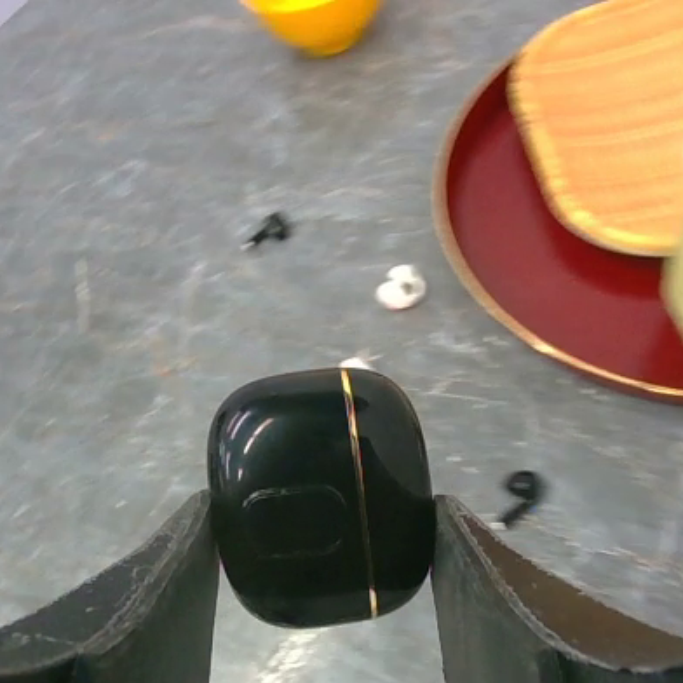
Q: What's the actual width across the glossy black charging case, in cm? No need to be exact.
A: 4
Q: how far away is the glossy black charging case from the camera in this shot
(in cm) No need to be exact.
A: 13
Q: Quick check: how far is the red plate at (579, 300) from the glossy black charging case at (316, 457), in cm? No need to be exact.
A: 28
